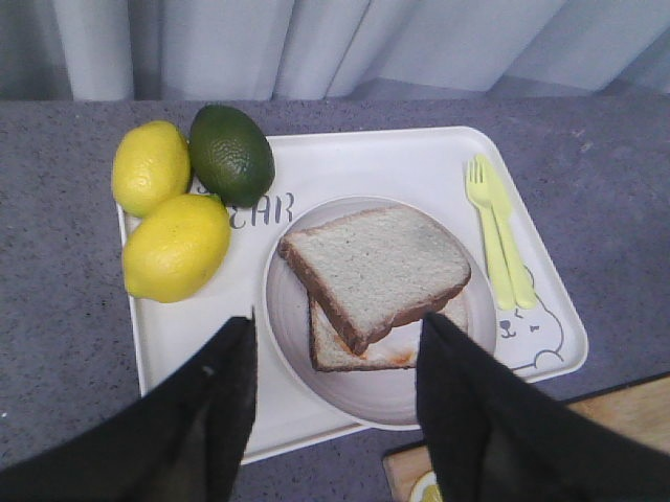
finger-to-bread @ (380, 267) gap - 0.277m.
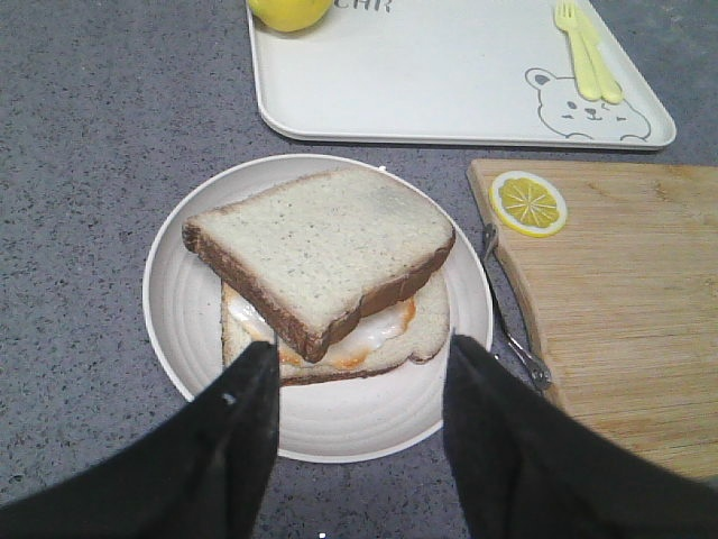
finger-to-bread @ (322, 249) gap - 0.186m.
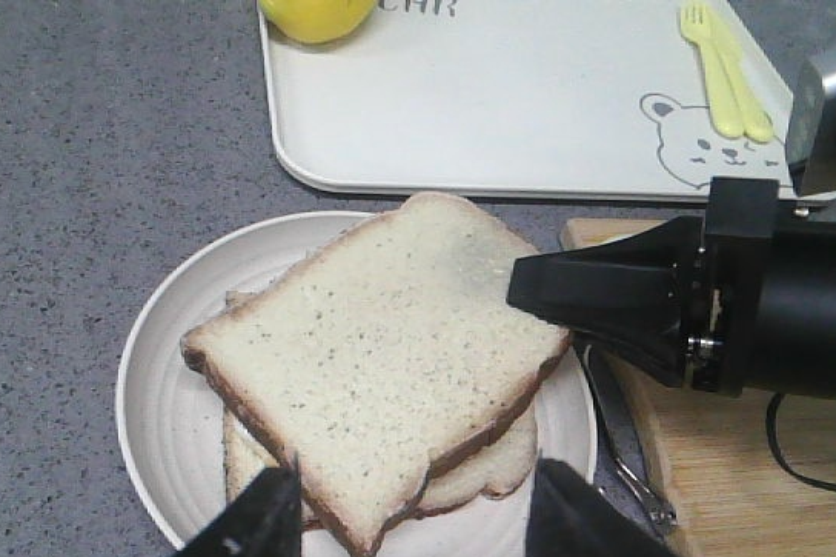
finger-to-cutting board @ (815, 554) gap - 0.277m.
